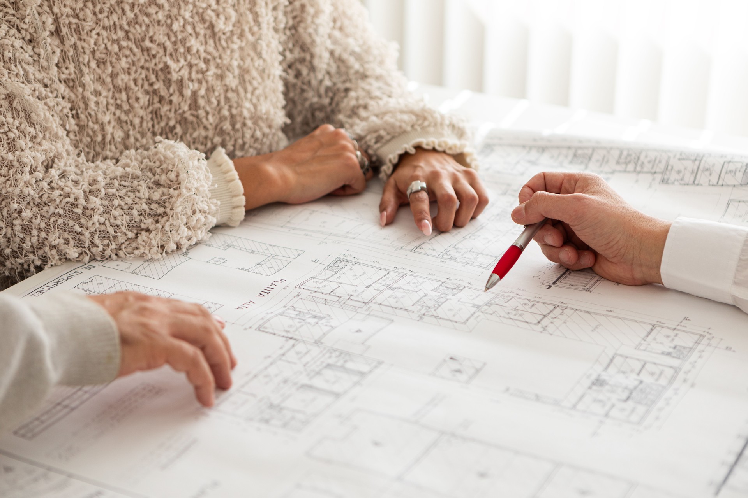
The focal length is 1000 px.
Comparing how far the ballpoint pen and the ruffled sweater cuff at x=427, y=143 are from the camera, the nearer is the ballpoint pen.
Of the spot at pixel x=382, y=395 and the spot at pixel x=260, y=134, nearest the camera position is the spot at pixel x=382, y=395.
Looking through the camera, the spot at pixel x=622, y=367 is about 0.700 m away.
